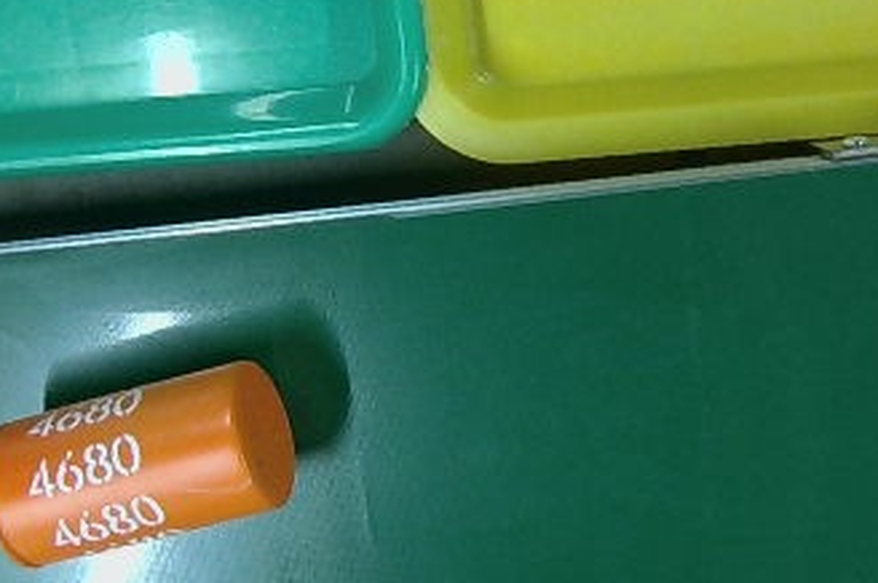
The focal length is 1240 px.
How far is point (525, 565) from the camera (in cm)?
40.2
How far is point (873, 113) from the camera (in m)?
0.405
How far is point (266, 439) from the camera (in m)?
0.374
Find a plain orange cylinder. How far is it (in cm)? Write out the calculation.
Location: (183, 453)
Endpoints: (118, 394), (155, 539)
Apparent size = √((155 - 118)² + (539 - 394)²) = 150 px
Actual size ≈ 4.5 cm
Depth = focal length × actual size / apparent size = 1240 × 4.5 / 150 = 37.2 cm
